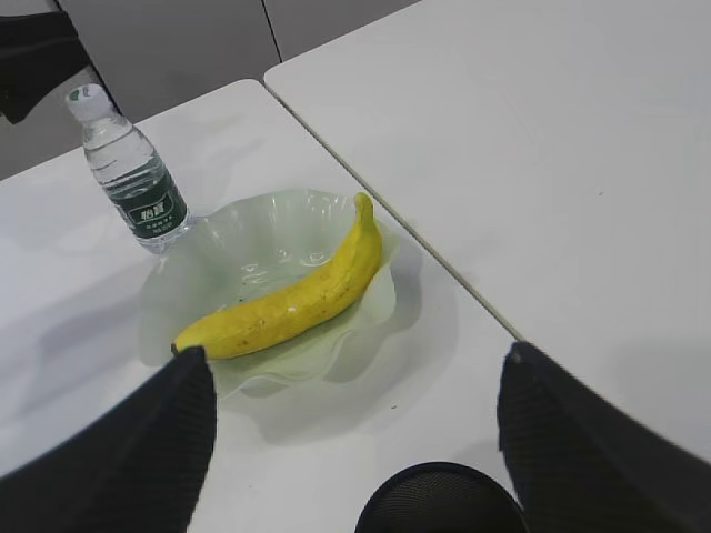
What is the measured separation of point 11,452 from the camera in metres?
0.448

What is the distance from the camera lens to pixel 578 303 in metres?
0.453

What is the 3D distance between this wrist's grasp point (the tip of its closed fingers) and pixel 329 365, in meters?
0.279

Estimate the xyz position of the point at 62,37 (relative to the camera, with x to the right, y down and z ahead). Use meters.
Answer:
(-0.210, -0.148, 0.391)

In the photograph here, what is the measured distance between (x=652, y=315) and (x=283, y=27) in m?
1.213

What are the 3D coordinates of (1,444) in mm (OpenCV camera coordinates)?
(-296, 165, 456)

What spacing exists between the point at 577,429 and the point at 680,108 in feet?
2.082

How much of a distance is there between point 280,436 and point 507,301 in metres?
0.217

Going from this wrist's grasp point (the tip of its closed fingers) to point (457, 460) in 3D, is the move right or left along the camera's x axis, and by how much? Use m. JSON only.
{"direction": "right", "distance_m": 0.070}

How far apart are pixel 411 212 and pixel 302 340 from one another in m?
0.183

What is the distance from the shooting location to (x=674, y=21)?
72.6 centimetres

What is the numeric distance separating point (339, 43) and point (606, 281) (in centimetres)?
58.6

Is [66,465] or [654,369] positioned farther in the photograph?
[654,369]

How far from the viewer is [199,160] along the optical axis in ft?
2.305

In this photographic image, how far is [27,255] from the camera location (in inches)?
24.86

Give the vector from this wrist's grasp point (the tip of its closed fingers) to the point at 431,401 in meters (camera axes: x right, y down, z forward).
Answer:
(0.057, 0.092, 0.293)

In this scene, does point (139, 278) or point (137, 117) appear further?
point (137, 117)

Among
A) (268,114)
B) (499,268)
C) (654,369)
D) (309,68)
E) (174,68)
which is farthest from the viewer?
(174,68)

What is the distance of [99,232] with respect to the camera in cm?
63.4

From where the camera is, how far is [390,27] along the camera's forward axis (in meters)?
0.873

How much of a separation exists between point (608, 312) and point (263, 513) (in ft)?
0.994

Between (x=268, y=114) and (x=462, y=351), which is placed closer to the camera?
(x=462, y=351)

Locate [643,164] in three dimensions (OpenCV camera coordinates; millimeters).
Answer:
(286, -81, 552)

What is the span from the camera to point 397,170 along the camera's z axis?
2.032 feet

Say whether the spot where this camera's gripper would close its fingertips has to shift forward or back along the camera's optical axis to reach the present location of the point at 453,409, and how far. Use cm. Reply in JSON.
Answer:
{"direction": "forward", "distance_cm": 28.5}

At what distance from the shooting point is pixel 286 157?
0.673 m

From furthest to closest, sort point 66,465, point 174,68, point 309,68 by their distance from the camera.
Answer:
point 174,68
point 309,68
point 66,465
